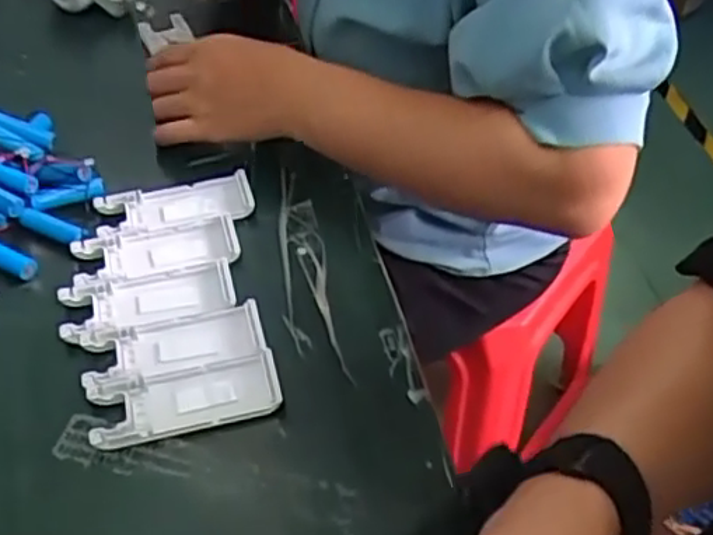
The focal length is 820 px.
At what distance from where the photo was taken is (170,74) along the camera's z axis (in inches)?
23.36

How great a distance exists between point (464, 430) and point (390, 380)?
477 millimetres

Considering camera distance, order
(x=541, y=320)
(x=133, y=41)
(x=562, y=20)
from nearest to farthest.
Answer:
(x=562, y=20)
(x=133, y=41)
(x=541, y=320)

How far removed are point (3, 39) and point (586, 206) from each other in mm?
523

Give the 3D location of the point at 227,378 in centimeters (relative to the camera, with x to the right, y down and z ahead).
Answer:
(-7.5, 6.5, 47.7)

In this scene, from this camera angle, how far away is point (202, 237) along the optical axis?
549 millimetres

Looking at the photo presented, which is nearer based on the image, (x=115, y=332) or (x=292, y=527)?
(x=292, y=527)

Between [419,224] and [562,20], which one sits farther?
[419,224]

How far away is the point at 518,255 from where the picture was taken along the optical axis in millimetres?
762

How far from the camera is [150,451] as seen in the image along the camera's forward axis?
17.69 inches

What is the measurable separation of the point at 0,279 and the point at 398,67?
1.045ft

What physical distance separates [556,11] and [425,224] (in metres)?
0.293

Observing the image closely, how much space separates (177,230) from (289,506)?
215 mm

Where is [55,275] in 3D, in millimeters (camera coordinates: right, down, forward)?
(-199, 5, 541)

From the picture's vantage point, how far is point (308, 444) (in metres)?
0.455

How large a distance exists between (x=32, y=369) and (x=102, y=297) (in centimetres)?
6.0

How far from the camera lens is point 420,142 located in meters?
0.501

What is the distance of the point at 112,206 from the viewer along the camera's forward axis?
57.3cm

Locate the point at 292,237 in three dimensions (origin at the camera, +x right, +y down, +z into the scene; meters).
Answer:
(-0.044, -0.021, 0.559)

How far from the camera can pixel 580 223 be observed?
1.737 ft

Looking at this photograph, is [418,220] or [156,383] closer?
[156,383]

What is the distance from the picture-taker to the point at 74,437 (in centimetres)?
45.5

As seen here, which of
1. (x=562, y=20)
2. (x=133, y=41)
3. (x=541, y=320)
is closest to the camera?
(x=562, y=20)
